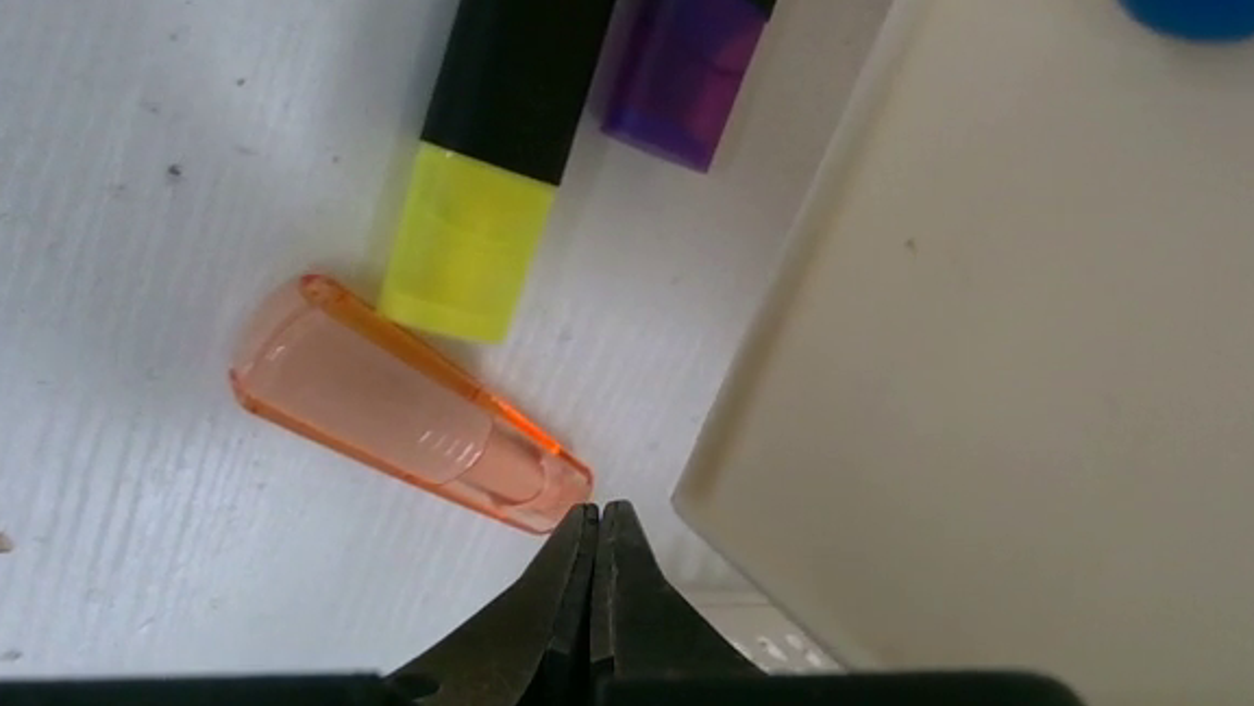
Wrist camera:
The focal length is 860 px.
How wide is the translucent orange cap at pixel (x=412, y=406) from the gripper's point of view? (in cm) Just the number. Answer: 2.5
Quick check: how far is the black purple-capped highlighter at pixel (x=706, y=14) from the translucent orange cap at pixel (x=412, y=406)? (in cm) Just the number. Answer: 9.1
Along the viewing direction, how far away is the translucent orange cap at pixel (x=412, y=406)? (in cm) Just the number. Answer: 16.2
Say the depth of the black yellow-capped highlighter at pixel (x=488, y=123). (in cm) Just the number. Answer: 14.5
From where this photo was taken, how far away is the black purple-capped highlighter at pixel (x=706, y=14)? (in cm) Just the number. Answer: 15.7
